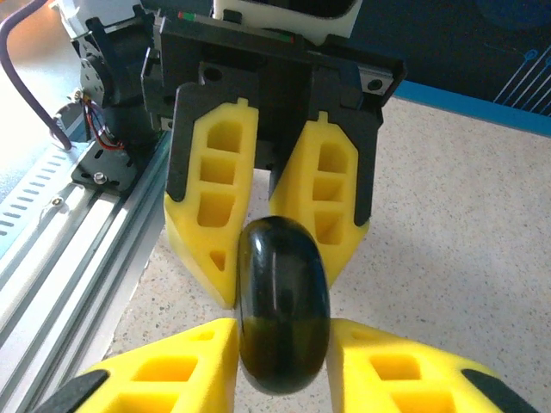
* **the case located at column 283, row 293 depth:** 81 millimeters.
* **which farther the surface at column 305, row 397 vs the surface at column 13, row 45:** The surface at column 13, row 45.
* **larger camera distance the surface at column 393, row 126 or the surface at column 362, row 67:** The surface at column 393, row 126.
* **the surface at column 436, row 370 camera distance:** 62 millimeters.
* **est. distance the surface at column 335, row 21 to the case located at column 283, row 293:** 100 millimeters.
* **farther from viewpoint the surface at column 335, row 21 vs the surface at column 414, row 350:** The surface at column 335, row 21.
